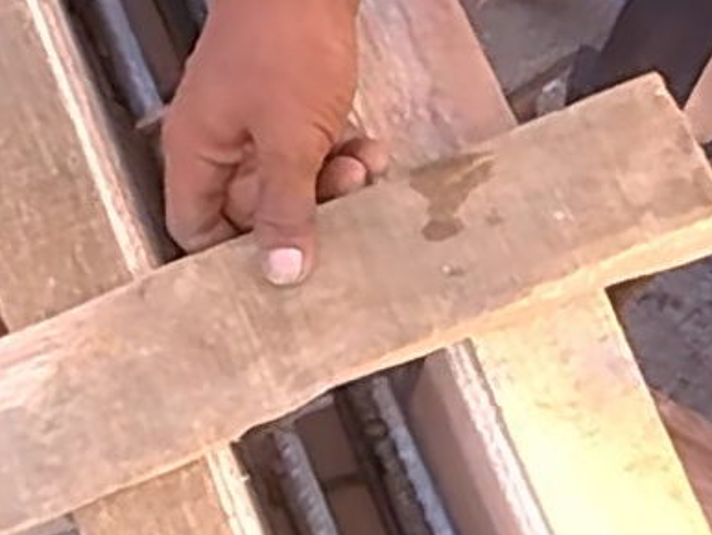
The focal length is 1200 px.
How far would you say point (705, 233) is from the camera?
1.636ft

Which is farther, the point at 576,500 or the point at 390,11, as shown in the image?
the point at 390,11

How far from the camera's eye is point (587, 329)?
497mm

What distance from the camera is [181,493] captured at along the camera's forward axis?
475mm

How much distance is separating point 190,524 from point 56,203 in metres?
0.148

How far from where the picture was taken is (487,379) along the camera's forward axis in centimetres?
49.3

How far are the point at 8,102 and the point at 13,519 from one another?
0.181 metres

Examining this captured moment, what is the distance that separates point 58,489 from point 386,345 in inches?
5.52

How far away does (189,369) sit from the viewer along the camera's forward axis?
47.2 cm

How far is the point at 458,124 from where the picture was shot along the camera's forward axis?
523 millimetres

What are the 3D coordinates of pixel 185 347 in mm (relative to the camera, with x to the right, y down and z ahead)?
(-68, 32, 474)

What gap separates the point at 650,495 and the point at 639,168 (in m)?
0.132

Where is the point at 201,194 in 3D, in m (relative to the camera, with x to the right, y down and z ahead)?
(-0.061, -0.029, 0.472)

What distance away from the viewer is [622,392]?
19.33 inches

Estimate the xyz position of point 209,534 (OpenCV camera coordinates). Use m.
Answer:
(-0.058, 0.106, 0.470)

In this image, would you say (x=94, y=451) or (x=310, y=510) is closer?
(x=94, y=451)

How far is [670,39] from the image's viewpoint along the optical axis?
756 mm

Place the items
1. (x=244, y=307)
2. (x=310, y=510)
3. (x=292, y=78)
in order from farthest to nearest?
(x=310, y=510) > (x=244, y=307) > (x=292, y=78)

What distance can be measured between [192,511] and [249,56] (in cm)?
18.0

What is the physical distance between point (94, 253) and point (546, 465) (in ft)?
0.674

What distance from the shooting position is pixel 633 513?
1.564 ft

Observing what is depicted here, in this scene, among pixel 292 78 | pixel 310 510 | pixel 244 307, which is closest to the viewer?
pixel 292 78

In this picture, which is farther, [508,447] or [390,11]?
[390,11]
